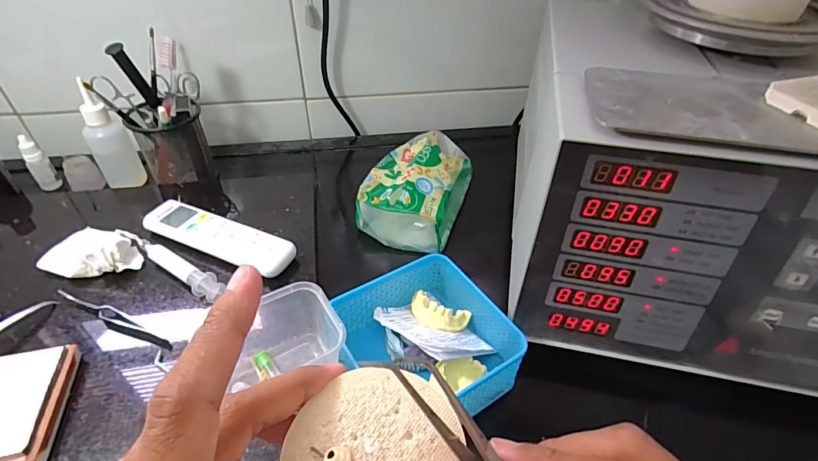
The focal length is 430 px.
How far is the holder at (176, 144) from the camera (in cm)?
56.8
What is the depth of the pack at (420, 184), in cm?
56.4
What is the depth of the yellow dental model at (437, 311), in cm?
40.5
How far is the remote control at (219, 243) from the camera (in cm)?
47.1
